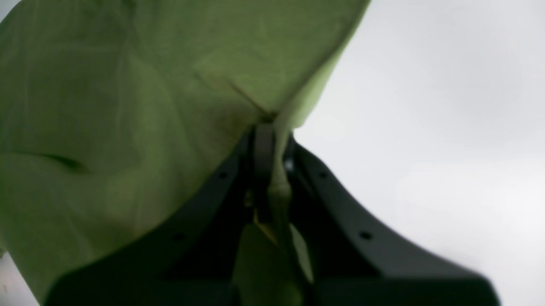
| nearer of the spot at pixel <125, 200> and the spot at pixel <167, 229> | The spot at pixel <167, 229> |
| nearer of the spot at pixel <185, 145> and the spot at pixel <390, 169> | The spot at pixel <390, 169> |
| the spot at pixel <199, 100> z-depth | 14 cm |
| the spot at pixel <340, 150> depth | 13 cm |
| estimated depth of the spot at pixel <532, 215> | 10 cm |
